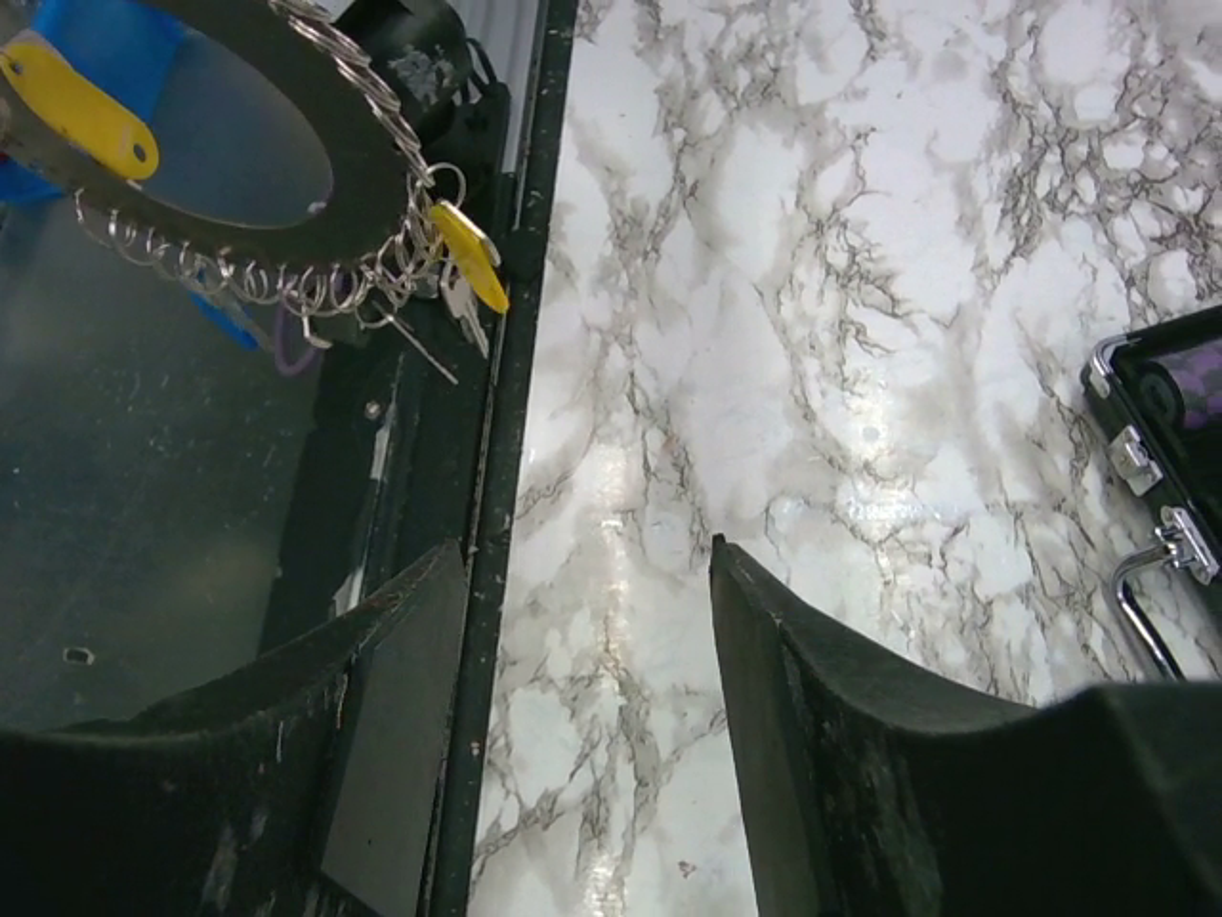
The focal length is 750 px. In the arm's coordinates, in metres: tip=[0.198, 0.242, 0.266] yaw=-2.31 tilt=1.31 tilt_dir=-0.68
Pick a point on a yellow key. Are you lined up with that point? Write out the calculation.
Yellow key: pixel (86, 115)
Going straight down, the gripper lands at: (714, 708)
Offset right in the picture ≈ -0.154 m
Offset up in the picture ≈ 0.148 m
Picture right, in the arm's axes = (cos(yaw), sin(yaw)) = (cos(-2.31), sin(-2.31)) = (-0.674, -0.739)
Picture up, in the arm's axes = (-sin(yaw), cos(yaw)) = (0.739, -0.674)
Move = offset right × picture right + offset up × picture up = -0.154 × (-0.674, -0.739) + 0.148 × (0.739, -0.674) = (0.213, 0.014) m
New position = tip + move = (0.198, 0.242) + (0.213, 0.014) = (0.411, 0.256) m
Distance to move = √(0.213² + 0.014²) = 0.213 m
Lined up (within 0.02 m)? 0.213 ≥ 0.02, so no
